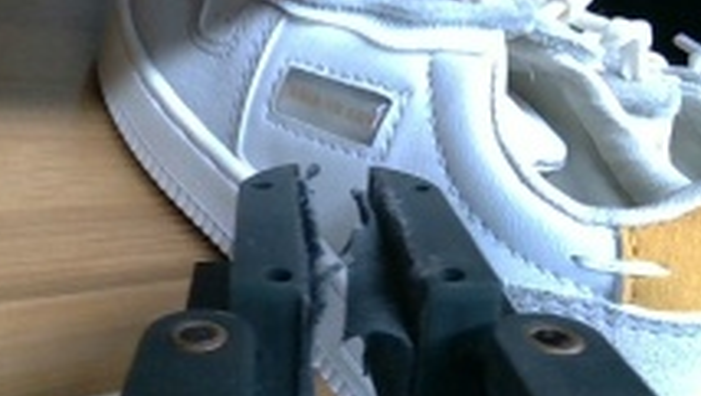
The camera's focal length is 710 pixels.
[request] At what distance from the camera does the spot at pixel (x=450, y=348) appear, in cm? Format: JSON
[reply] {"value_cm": 8.1}
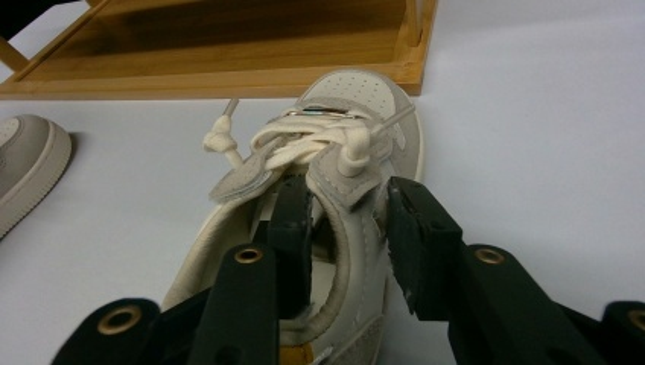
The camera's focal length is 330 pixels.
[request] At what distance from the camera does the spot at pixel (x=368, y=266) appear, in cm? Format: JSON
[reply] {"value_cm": 9.2}
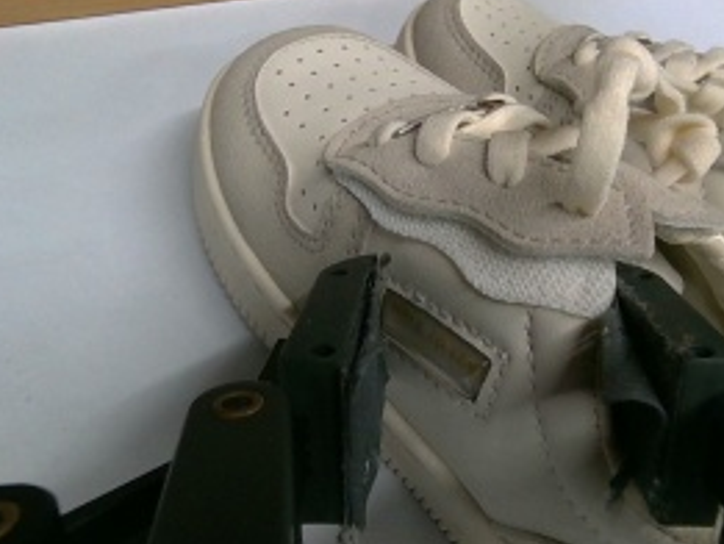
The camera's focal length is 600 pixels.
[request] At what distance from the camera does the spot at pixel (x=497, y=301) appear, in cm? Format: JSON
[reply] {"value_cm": 8.7}
